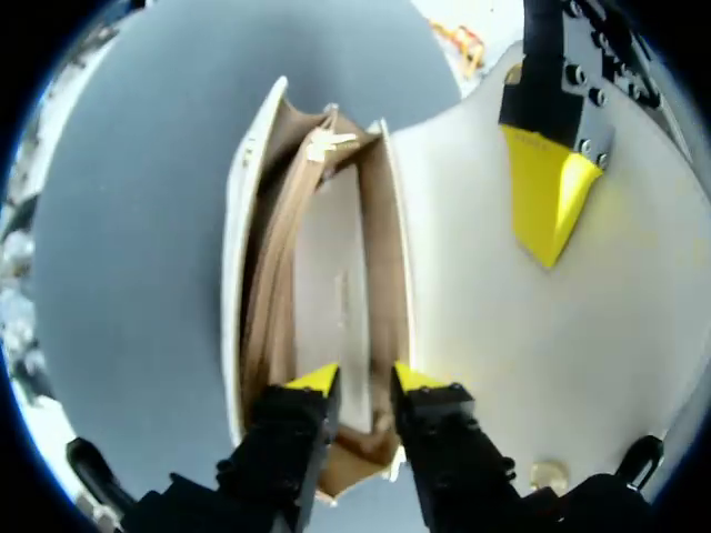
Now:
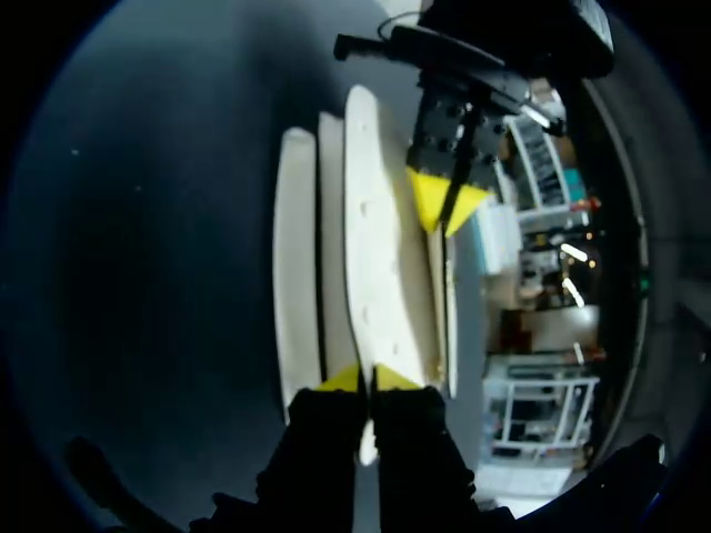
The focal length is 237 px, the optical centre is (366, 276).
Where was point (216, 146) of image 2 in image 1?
[179, 174]
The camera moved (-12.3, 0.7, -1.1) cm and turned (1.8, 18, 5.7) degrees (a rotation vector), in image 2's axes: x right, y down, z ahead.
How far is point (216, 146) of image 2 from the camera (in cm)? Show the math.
In image 1: (179, 174)
Lens distortion: too large to triangulate
Depth ≈ 9.9 cm
